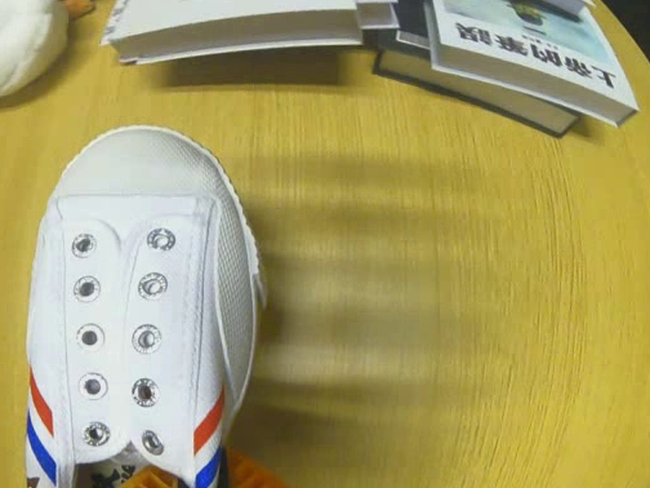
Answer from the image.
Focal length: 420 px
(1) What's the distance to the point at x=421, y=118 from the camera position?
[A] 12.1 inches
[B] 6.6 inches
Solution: [A] 12.1 inches
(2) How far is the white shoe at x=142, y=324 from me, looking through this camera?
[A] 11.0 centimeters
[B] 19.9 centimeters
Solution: [A] 11.0 centimeters
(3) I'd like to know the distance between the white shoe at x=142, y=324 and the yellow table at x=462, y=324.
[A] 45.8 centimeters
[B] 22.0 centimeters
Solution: [B] 22.0 centimeters
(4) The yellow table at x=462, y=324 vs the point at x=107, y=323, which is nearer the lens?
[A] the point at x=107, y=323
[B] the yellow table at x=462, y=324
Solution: [A] the point at x=107, y=323
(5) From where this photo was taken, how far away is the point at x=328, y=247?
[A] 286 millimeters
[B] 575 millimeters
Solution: [A] 286 millimeters
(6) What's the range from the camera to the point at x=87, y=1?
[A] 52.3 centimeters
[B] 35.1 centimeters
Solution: [B] 35.1 centimeters
